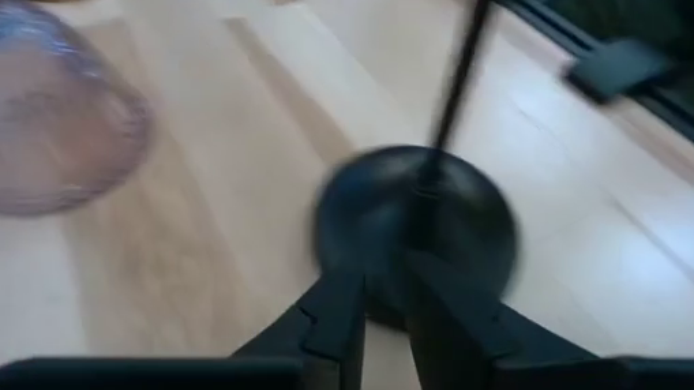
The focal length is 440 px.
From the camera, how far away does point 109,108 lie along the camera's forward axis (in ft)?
0.606

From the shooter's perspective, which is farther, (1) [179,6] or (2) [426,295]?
(1) [179,6]

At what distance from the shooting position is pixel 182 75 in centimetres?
20.1

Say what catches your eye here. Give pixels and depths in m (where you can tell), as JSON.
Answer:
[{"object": "thin stem", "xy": [464, 57]}, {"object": "pink holder", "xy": [23, 108], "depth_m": 0.142}]

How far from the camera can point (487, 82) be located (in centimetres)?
20.8

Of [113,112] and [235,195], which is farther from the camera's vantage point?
[113,112]

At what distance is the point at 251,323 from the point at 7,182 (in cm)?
10.3

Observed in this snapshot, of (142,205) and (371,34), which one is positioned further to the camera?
(371,34)

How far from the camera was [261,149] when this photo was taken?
175 mm

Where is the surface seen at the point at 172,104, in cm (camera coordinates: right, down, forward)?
(-7.5, -3.9, 18.9)

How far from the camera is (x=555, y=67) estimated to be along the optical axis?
0.217 metres

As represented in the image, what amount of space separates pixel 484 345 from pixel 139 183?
141 millimetres

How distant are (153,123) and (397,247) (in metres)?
0.114

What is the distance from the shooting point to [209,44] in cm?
21.6

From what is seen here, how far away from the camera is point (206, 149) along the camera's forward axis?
0.174 metres

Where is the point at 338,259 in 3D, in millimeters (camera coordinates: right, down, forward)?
(-3, 20, 137)

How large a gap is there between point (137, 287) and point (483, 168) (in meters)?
0.132

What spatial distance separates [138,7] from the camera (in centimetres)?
23.2
